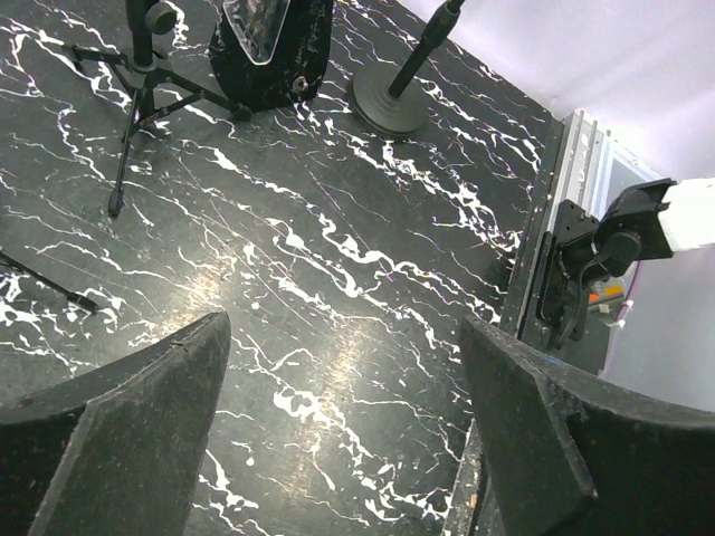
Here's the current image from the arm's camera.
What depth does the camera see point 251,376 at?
39.3 centimetres
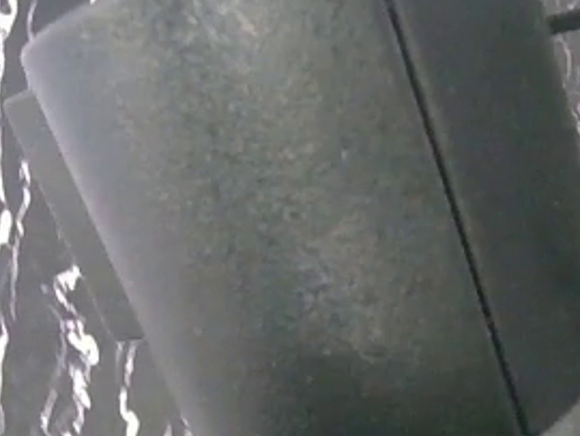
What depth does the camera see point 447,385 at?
9.4 centimetres
